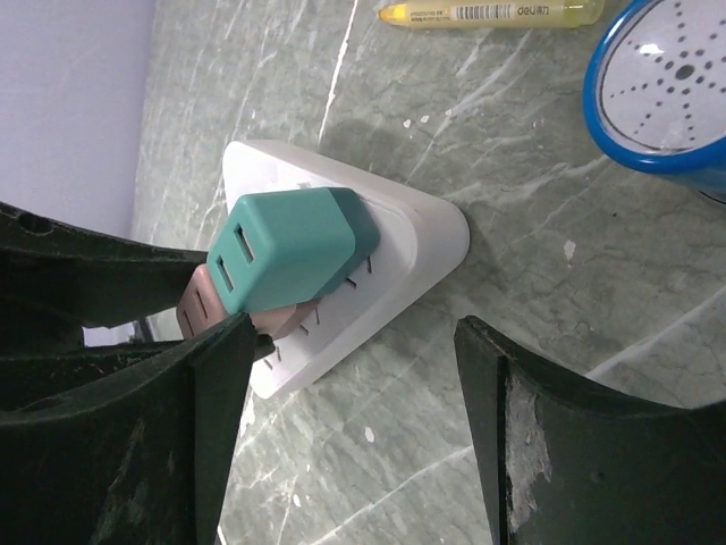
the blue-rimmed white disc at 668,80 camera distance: 2.3 inches
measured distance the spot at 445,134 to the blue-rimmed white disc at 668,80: 4.8 inches
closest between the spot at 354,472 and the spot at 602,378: the spot at 602,378
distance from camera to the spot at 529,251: 5.8 inches
